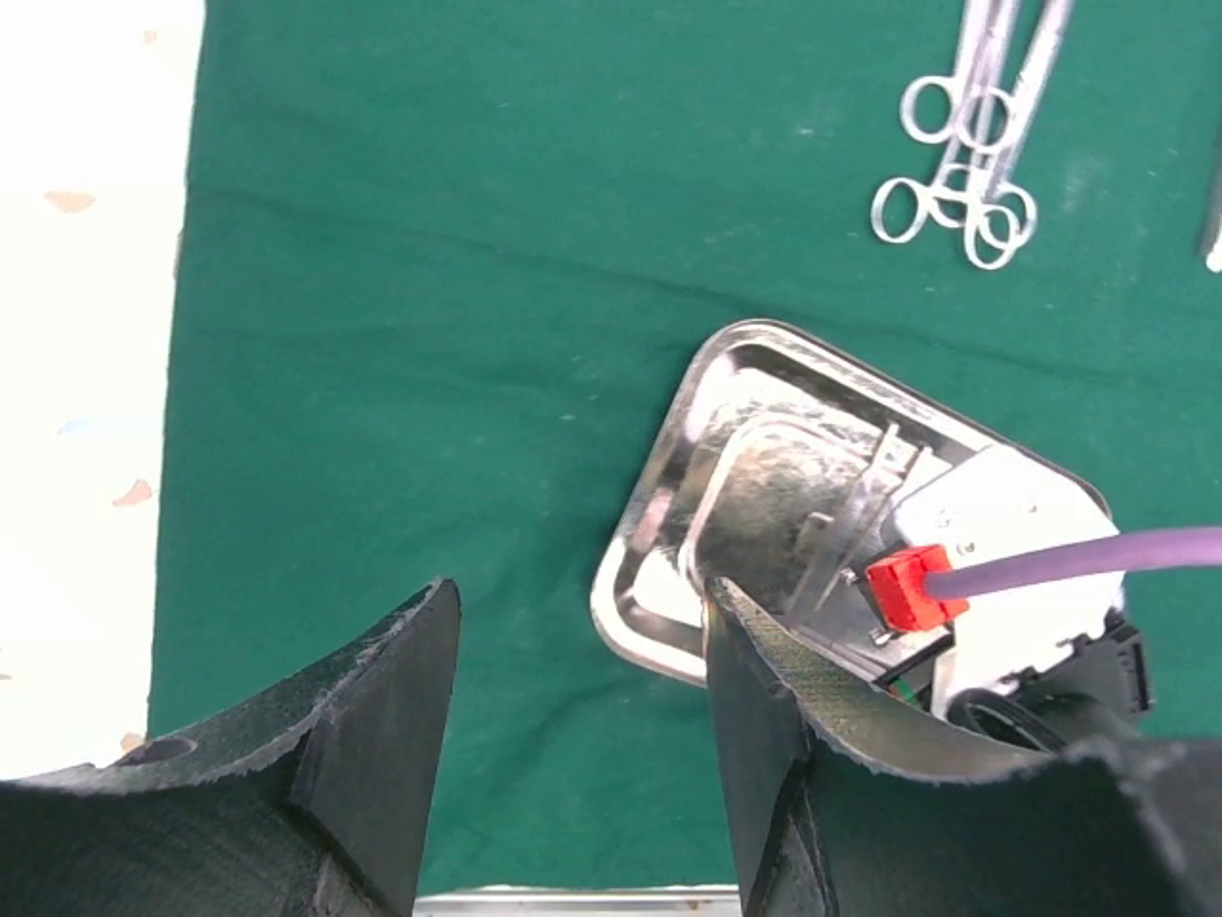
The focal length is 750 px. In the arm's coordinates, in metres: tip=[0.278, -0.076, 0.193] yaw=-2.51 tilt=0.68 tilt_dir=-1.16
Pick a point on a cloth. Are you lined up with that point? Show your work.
Cloth: at (478, 220)
Where the gripper would land if lowered straight down: (524, 449)
Error right in the image ~ -0.017 m
Error up in the image ~ 0.094 m
Image right, in the arm's axes = (cos(yaw), sin(yaw)) = (cos(-2.51), sin(-2.51)) = (-0.807, -0.590)
Image up, in the arm's axes = (-sin(yaw), cos(yaw)) = (0.590, -0.807)
Move = error right * image right + error up * image up = -0.017 * (-0.807, -0.590) + 0.094 * (0.590, -0.807) = (0.069, -0.066) m
Target = tip + move = (0.278, -0.076) + (0.069, -0.066) = (0.347, -0.142) m
Distance to move = sqrt(0.069**2 + (-0.066)**2) = 0.095 m
Lined up (within 0.02 m)? 0.095 >= 0.02, so no
